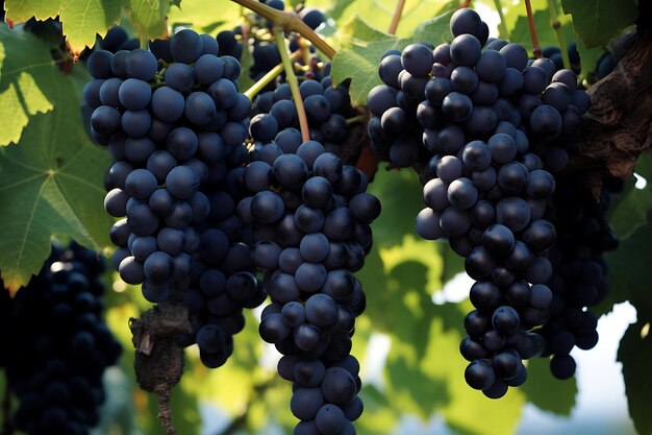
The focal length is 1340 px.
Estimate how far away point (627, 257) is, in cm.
83.8
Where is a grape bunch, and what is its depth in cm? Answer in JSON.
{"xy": [483, 177], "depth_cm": 62.8}
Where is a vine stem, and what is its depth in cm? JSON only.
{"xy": [292, 82], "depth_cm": 71.9}
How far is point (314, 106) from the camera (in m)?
0.720
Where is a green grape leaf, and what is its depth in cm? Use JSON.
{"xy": [373, 49], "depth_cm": 73.5}
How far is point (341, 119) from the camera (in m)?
0.724
